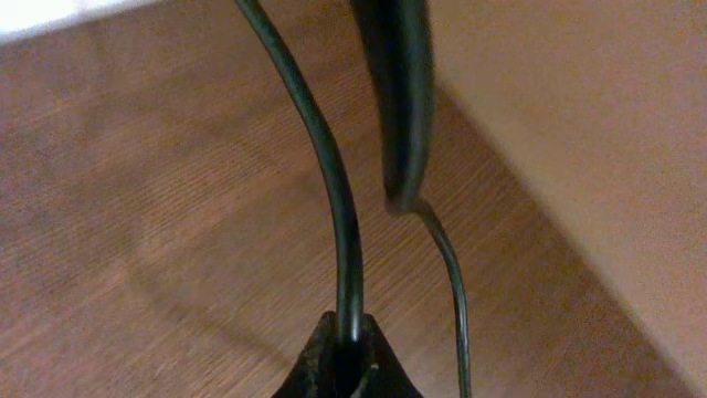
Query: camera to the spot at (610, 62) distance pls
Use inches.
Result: 8.3 inches
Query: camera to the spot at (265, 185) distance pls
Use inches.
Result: 8.7 inches
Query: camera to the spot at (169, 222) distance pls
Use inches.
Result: 7.7 inches
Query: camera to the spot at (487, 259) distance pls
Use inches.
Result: 10.0 inches
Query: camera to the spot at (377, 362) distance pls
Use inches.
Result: 2.6 inches
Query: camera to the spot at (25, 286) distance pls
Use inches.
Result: 6.5 inches
